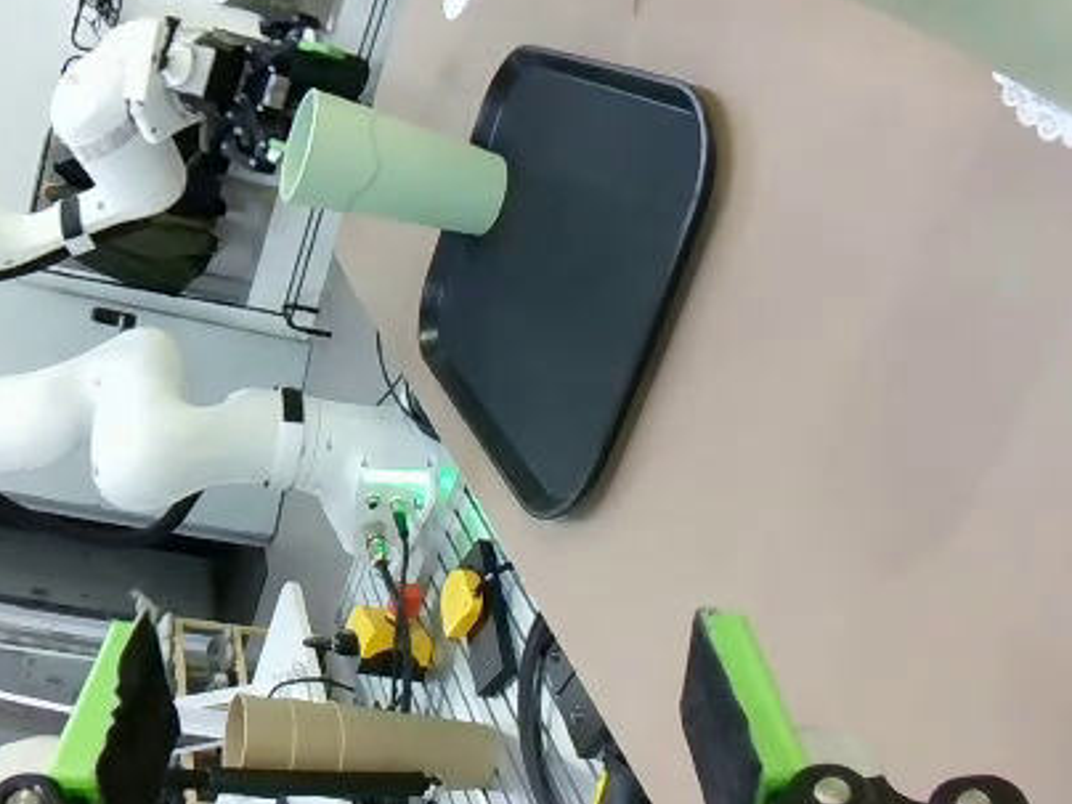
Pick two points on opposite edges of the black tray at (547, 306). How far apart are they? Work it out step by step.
True size ≈ 26.6 cm
Opposite edges: (497, 465), (623, 70)
Size in the image = √((623 − 497)² + (465 − 70)²) = 415 px
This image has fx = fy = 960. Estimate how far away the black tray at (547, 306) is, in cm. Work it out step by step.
Distance from the camera = focal length × true size ÷ size in the image = 960 × 26.6 ÷ 415 = 61.5 cm
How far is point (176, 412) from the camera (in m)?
0.996
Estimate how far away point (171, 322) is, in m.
4.510
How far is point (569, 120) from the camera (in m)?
0.639
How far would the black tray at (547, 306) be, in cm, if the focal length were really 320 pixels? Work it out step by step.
Distance from the camera = focal length × true size ÷ size in the image = 320 × 26.6 ÷ 415 = 20.5 cm
